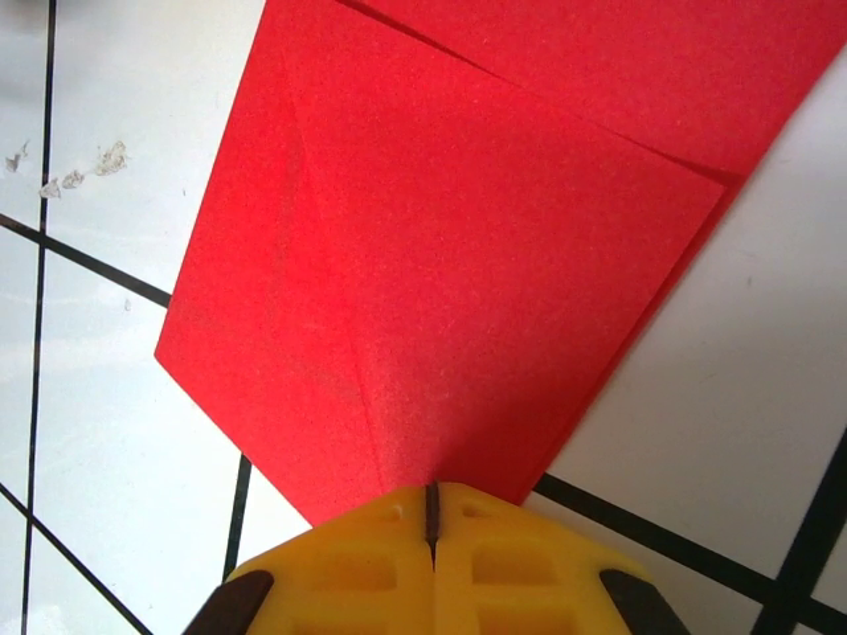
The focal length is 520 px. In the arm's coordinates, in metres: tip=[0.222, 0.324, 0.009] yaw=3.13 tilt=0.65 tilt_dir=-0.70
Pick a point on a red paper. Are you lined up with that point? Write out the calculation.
Red paper: pixel (430, 254)
Going straight down, the gripper lands at: (437, 513)
Error right in the image: about 0.001 m
Error up in the image: about 0.047 m
Image right, in the arm's axes = (cos(yaw), sin(yaw)) = (cos(3.13), sin(3.13)) = (-1.000, 0.012)
Image up, in the arm's axes = (-sin(yaw), cos(yaw)) = (-0.012, -1.000)
Move = error right * image right + error up * image up = 0.001 * (-1.000, 0.012) + 0.047 * (-0.012, -1.000) = (-0.002, -0.047) m
Goal = tip + move = (0.222, 0.324) + (-0.002, -0.047) = (0.220, 0.277) m
Length of the move = sqrt((-0.002)^2 + (-0.047)^2) = 0.047 m
Lined up (within 0.02 m)? 0.047 >= 0.02, so no
